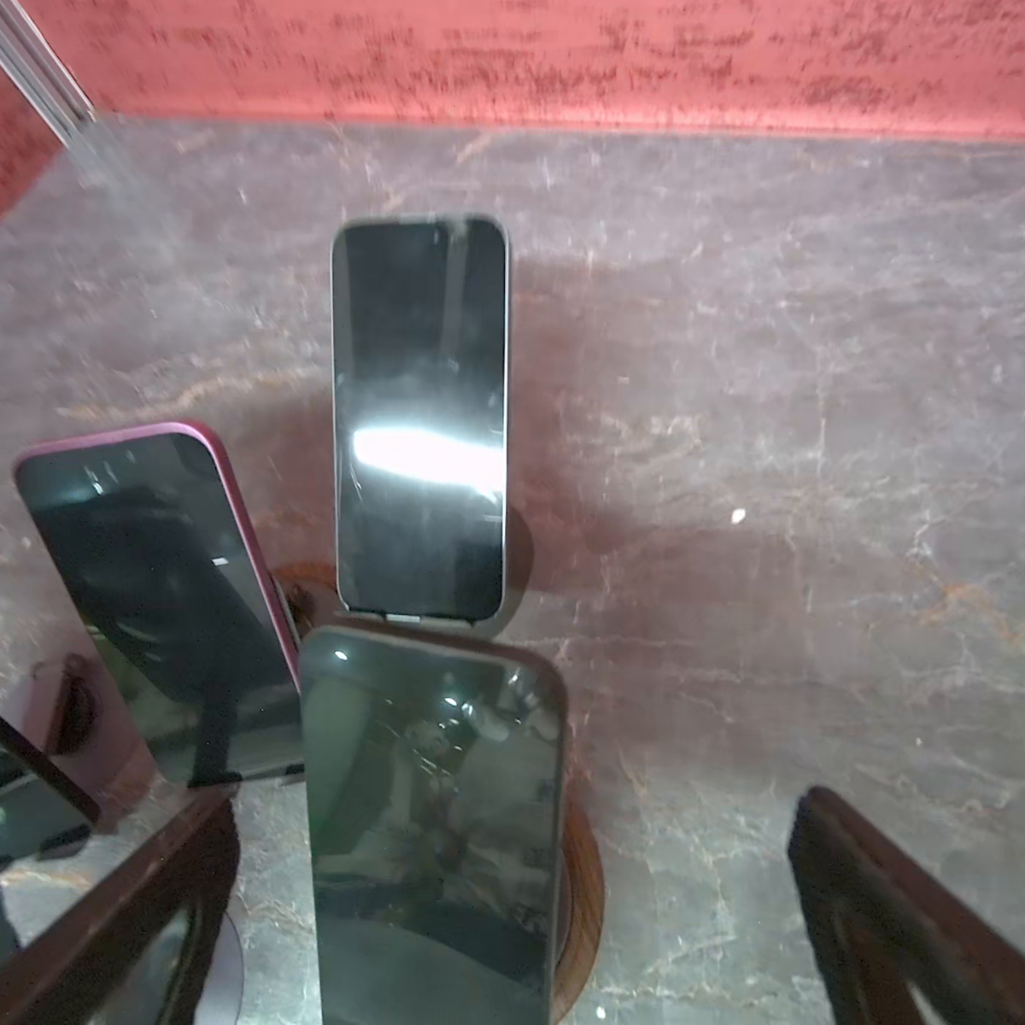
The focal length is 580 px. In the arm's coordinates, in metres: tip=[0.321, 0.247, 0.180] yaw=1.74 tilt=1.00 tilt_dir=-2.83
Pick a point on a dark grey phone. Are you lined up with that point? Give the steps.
Dark grey phone: at (421, 275)
Where the gripper would land if lowered straight down: (544, 833)
Gap right in the picture ≈ -0.037 m
Gap up in the picture ≈ 0.174 m
Picture right, in the arm's axes = (cos(yaw), sin(yaw)) = (cos(1.74), sin(1.74)) = (-0.168, 0.986)
Picture up, in the arm's axes = (-sin(yaw), cos(yaw)) = (-0.986, -0.168)
Move = gap right × picture right + gap up × picture up = -0.037 × (-0.168, 0.986) + 0.174 × (-0.986, -0.168) = (-0.165, -0.066) m
New position = tip + move = (0.321, 0.247) + (-0.165, -0.066) = (0.156, 0.181) m
Length of the move = √((-0.165)² + (-0.066)²) = 0.178 m
Lined up (within 0.02 m)? 0.178 ≥ 0.02, so no
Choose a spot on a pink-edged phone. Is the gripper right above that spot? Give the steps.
Pink-edged phone: at (131, 496)
Where the gripper would land if lowered straight down: (544, 833)
Gap right in the picture ≈ -0.135 m
Gap up in the picture ≈ 0.095 m
Picture right, in the arm's axes = (cos(yaw), sin(yaw)) = (cos(1.74), sin(1.74)) = (-0.168, 0.986)
Picture up, in the arm's axes = (-sin(yaw), cos(yaw)) = (-0.986, -0.168)
Move = gap right × picture right + gap up × picture up = -0.135 × (-0.168, 0.986) + 0.095 × (-0.986, -0.168) = (-0.071, -0.149) m
New position = tip + move = (0.321, 0.247) + (-0.071, -0.149) = (0.250, 0.098) m
Length of the move = √((-0.071)² + (-0.149)²) = 0.165 m
Lined up (within 0.02 m)? 0.165 ≥ 0.02, so no
